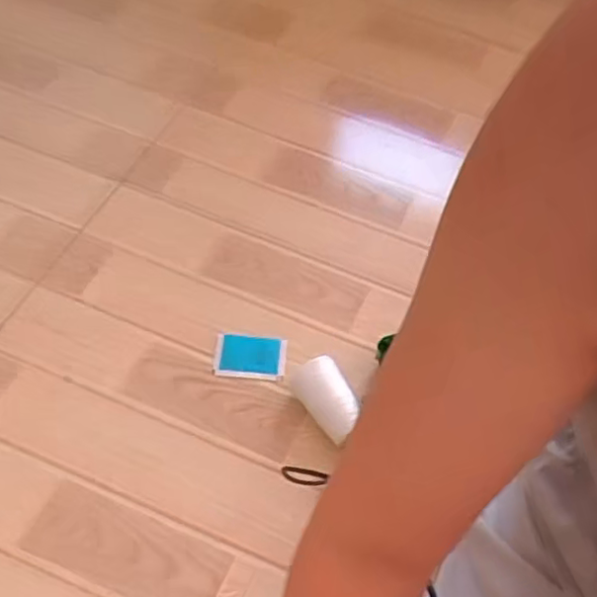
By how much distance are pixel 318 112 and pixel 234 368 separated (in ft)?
1.454

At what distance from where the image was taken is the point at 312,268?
0.860 m

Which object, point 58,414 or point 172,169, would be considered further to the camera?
point 172,169

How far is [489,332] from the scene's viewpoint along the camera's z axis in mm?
231

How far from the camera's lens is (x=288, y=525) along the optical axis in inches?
26.32

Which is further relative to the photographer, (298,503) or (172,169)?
(172,169)

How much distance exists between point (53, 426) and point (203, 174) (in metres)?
0.420

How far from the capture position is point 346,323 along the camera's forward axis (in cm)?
82.4

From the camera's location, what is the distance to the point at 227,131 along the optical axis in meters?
1.009

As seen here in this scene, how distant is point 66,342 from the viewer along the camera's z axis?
810mm

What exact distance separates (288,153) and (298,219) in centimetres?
12.9

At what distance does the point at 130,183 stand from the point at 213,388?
346 mm

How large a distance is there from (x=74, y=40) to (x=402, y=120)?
530mm

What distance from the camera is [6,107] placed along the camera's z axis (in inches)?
40.66

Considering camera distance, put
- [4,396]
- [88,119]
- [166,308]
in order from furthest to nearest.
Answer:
1. [88,119]
2. [166,308]
3. [4,396]

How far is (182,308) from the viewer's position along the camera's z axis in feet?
2.762

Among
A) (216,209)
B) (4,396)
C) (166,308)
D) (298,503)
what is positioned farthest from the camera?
(216,209)

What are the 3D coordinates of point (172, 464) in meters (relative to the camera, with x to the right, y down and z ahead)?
(-0.144, 0.189, 0.715)

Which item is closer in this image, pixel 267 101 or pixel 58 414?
pixel 58 414

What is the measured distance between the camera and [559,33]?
0.648 ft

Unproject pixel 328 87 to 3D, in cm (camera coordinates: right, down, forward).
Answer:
(4.7, -31.2, 102.1)

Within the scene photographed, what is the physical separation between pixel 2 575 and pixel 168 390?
0.265m

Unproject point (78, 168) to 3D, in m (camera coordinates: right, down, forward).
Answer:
(-0.314, -0.180, 0.969)
